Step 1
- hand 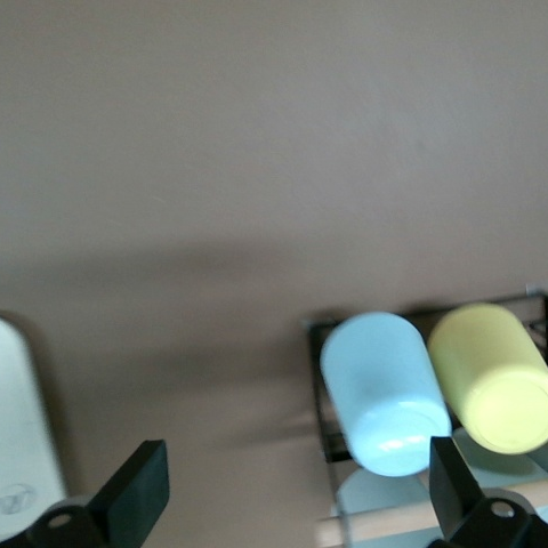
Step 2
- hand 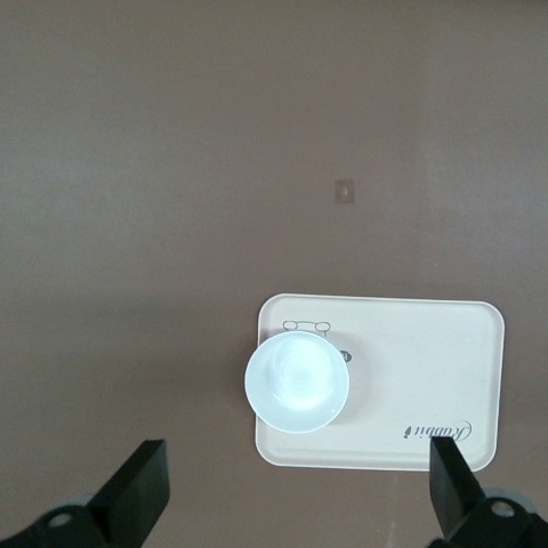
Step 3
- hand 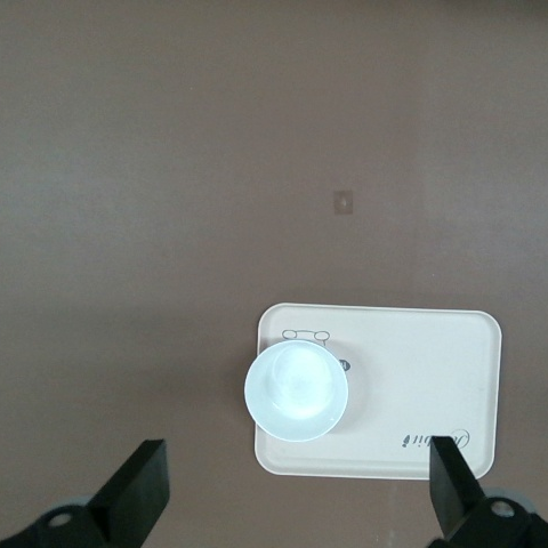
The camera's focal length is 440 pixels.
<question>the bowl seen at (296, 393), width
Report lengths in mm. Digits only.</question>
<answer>122</answer>
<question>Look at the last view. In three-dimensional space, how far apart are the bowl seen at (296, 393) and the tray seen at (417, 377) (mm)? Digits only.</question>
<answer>155</answer>
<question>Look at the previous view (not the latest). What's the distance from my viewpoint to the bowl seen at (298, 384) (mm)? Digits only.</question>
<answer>545</answer>
